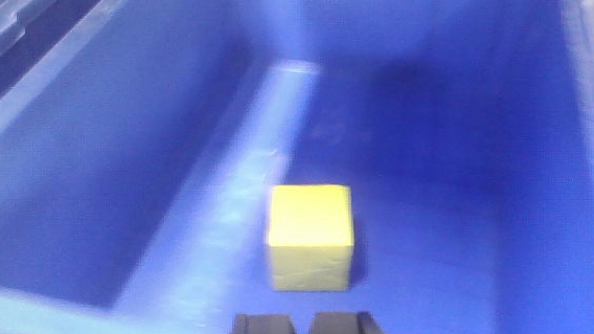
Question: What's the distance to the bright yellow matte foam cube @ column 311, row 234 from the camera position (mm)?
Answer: I'd say 355 mm.

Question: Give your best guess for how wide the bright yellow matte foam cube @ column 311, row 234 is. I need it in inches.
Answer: 2.3 in

